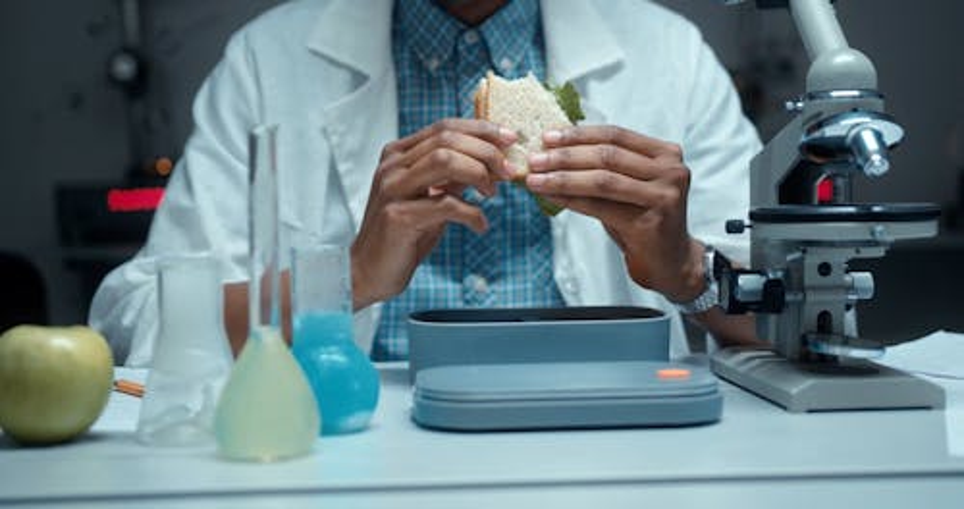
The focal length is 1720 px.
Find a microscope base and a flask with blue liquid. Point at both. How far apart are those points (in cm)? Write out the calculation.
Microscope base: at (824, 382), depth ≈ 116.9 cm
Flask with blue liquid: at (330, 338), depth ≈ 110.8 cm
Offset in the image plane ≈ 33.3 cm
Depth offset = 116.9 - 110.8 = 6.1 cm
Total distance = sqrt(offset in the image plane^2 + depth offset^2) = sqrt(33.3^2 + 6.1^2) = 33.9 cm
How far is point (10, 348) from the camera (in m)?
1.078
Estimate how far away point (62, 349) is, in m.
1.082
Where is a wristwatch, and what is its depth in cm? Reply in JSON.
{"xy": [710, 286], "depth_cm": 135.0}
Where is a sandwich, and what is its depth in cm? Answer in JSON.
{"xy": [527, 116], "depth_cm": 138.1}
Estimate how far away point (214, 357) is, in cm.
109.6
